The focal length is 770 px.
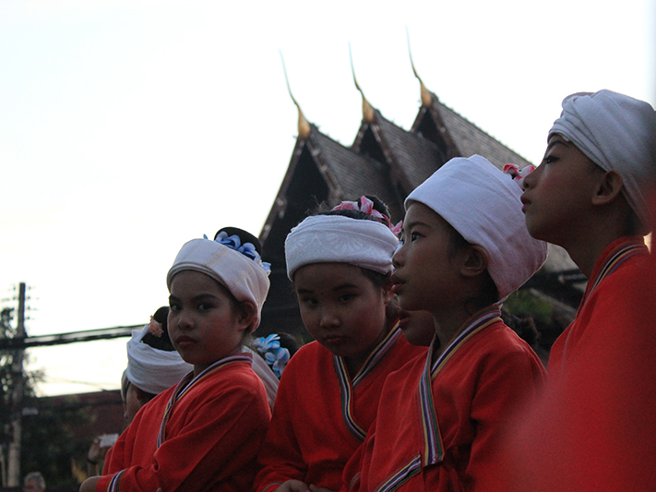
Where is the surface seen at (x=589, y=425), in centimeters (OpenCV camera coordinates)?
(23, 16, 67)

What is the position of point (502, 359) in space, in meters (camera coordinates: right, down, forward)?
(0.44, 0.29, 1.94)

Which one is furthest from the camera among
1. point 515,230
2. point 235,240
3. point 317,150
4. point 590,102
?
point 317,150

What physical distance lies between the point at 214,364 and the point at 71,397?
99.6 ft

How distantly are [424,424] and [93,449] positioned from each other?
4872mm

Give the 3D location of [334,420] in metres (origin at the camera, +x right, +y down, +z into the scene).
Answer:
(0.02, 0.59, 2.62)

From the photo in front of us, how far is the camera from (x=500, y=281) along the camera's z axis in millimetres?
2206

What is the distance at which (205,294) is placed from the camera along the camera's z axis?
124 inches

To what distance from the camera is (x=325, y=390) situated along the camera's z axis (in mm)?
2727

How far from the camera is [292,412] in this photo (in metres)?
2.76

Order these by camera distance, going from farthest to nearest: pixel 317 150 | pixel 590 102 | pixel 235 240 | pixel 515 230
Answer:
pixel 317 150
pixel 235 240
pixel 515 230
pixel 590 102

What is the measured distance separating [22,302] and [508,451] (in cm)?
2040

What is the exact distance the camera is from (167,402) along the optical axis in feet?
10.7

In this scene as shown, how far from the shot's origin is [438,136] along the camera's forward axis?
13.4 meters

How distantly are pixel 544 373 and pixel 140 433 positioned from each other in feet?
6.24

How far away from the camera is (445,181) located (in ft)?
7.57

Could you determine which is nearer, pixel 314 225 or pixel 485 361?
pixel 485 361

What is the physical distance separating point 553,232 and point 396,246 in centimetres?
106

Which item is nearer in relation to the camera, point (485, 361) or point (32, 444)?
point (485, 361)

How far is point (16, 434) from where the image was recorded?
19.9m

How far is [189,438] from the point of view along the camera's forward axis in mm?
2758

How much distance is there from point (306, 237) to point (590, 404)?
7.05 feet

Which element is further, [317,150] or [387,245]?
[317,150]
